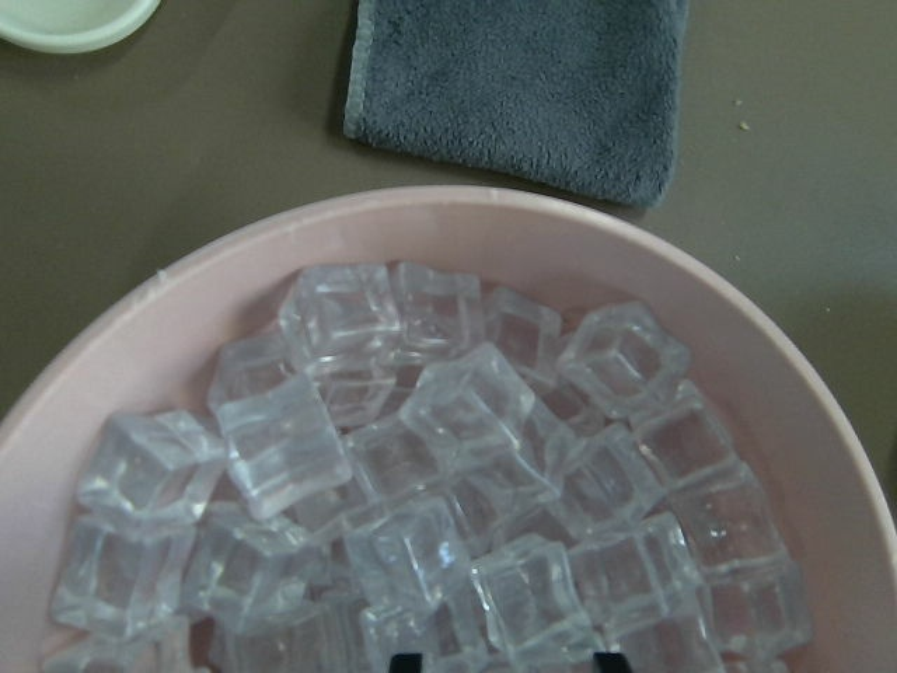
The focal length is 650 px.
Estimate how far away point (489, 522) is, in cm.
17.8
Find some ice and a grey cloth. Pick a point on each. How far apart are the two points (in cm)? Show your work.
Ice: at (98, 585), depth ~ 15.7 cm
Grey cloth: at (552, 91), depth ~ 24.0 cm
Difference across the image ~ 19.5 cm
Depth difference = 24.0 - 15.7 = 8.3 cm
Straight-line distance = sqrt(difference across the image**2 + depth difference**2) = sqrt(19.5**2 + 8.3**2) = 21.2 cm
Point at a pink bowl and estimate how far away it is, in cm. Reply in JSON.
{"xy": [142, 358], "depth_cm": 15.1}
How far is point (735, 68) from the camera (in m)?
0.270
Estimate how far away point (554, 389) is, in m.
0.184
